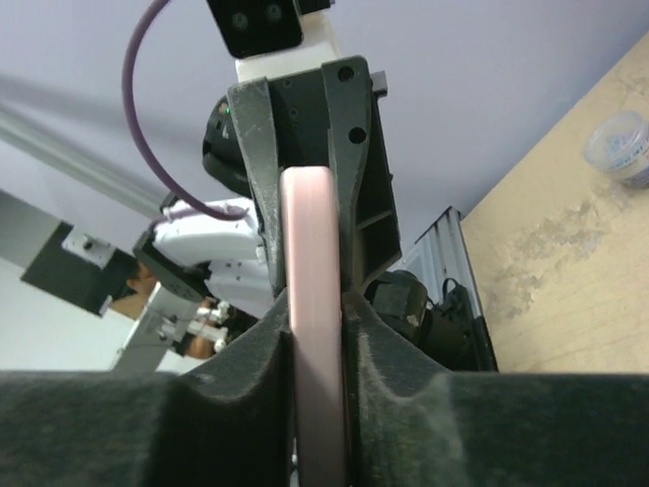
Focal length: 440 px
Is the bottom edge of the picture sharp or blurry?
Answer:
The bottom edge is blurry, with the dark shapes there looking soft and out of focus.
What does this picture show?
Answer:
A tilted wrist-camera view shows dark gripper jaws in front with a pale pink bar between them, another robot arm behind, and a worn tan surface with a small clear tub at the right.
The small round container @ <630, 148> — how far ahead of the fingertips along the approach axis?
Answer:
Something like 0.240 m.
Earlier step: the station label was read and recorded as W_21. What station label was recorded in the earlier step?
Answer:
W_21
